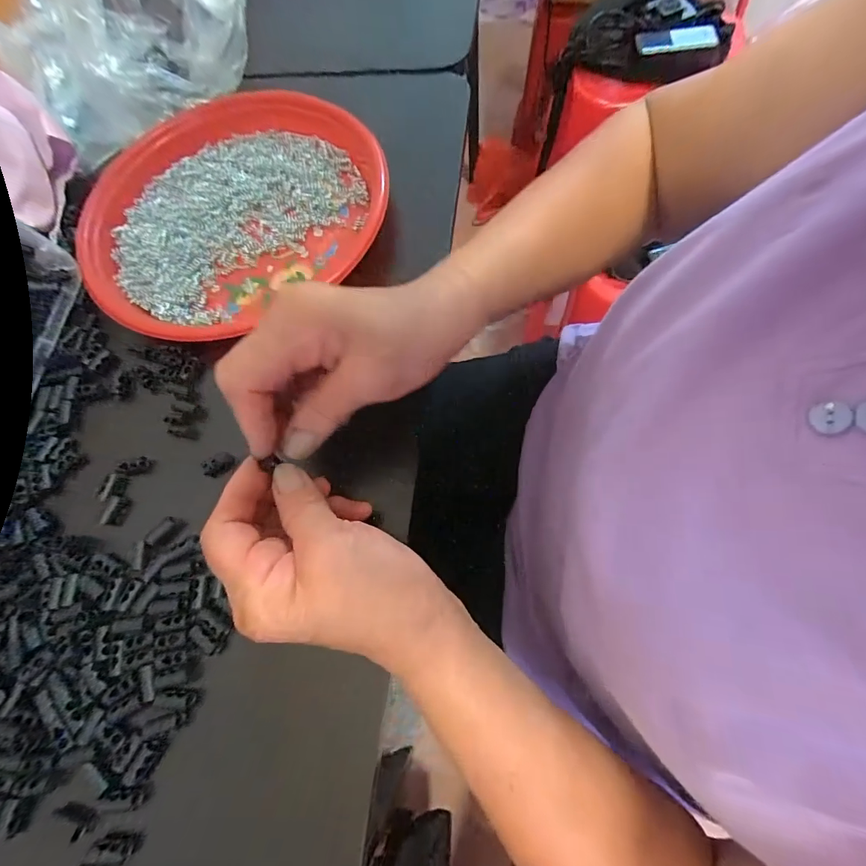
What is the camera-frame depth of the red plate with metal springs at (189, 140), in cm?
33.2
